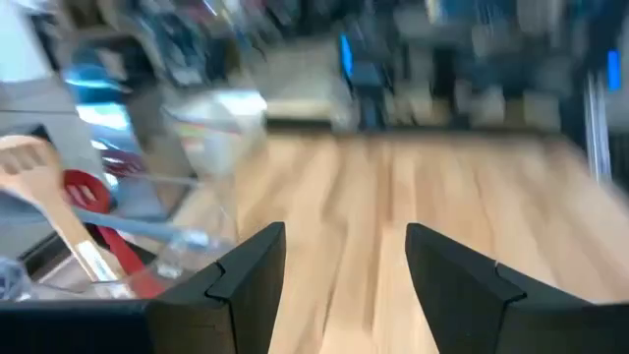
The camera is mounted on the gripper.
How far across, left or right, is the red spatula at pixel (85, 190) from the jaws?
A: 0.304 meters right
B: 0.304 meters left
B: 0.304 meters left
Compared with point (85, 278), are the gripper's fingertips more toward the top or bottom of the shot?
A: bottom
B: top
B: top
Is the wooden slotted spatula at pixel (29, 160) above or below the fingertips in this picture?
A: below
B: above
B: above
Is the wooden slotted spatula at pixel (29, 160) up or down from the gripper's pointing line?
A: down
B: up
A: down
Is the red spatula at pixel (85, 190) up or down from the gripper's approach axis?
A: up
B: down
B: down
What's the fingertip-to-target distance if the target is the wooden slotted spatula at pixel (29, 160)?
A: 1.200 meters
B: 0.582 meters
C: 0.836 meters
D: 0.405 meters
D: 0.405 meters
